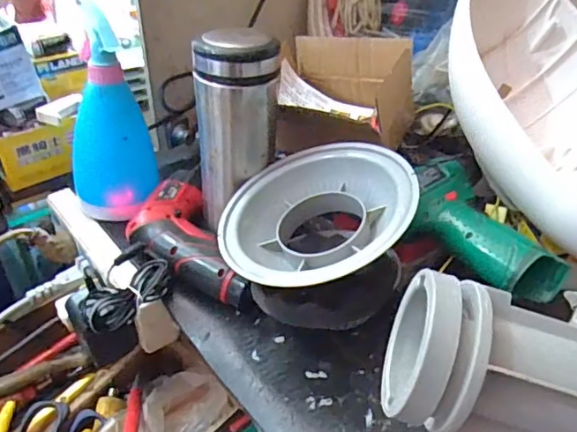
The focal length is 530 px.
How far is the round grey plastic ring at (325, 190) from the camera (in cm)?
41.8
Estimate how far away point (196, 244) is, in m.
0.454
